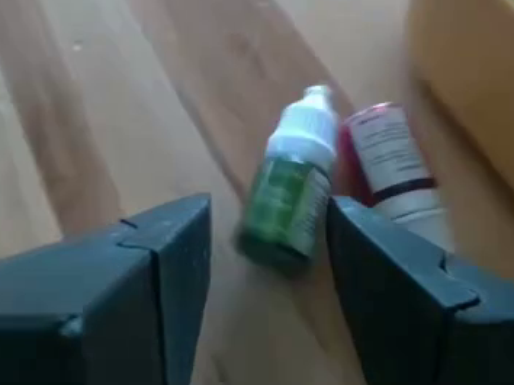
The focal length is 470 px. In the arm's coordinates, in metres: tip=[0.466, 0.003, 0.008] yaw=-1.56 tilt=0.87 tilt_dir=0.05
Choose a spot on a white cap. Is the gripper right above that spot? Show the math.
White cap: at (304, 132)
Spot straight below the gripper: (275, 213)
Error right in the image ≈ 0.007 m
Error up in the image ≈ 0.017 m
Image right, in the arm's axes = (cos(yaw), sin(yaw)) = (cos(-1.56), sin(-1.56)) = (0.011, -1.000)
Image up, in the arm's axes = (-sin(yaw), cos(yaw)) = (1.000, 0.011)
Move = error right × image right + error up × image up = 0.007 × (0.011, -1.000) + 0.017 × (1.000, 0.011) = (0.017, -0.007) m
Goal = tip + move = (0.466, 0.003) + (0.017, -0.007) = (0.483, -0.004) m
Length of the move = √(0.017² + (-0.007)²) = 0.018 m
Lined up (within 0.02 m)? 0.018 < 0.02, so yes
